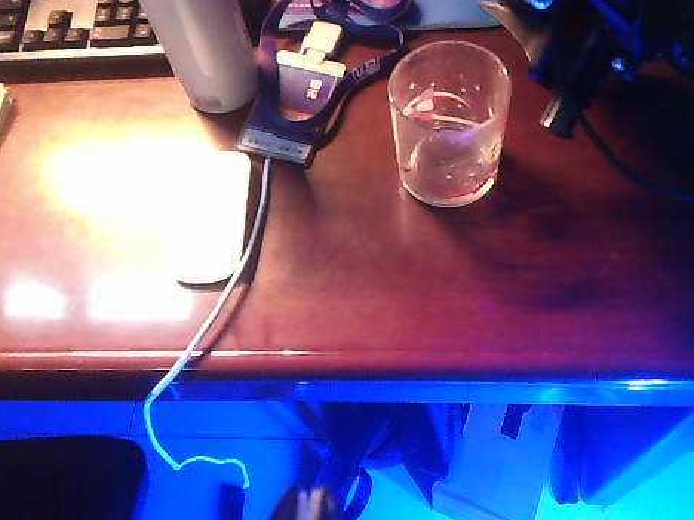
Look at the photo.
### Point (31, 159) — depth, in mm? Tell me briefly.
Measured from the camera, point (31, 159) is 553 mm away.

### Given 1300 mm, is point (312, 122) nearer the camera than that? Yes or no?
yes

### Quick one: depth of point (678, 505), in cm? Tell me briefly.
Looking through the camera, point (678, 505) is about 123.9 cm away.

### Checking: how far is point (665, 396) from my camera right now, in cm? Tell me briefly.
The distance between the lens and point (665, 396) is 43.1 cm.

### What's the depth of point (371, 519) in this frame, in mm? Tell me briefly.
The z-distance from the camera to point (371, 519) is 1291 mm.

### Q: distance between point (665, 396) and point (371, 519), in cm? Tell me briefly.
Going straight from point (665, 396) to point (371, 519) covers 96.0 cm.

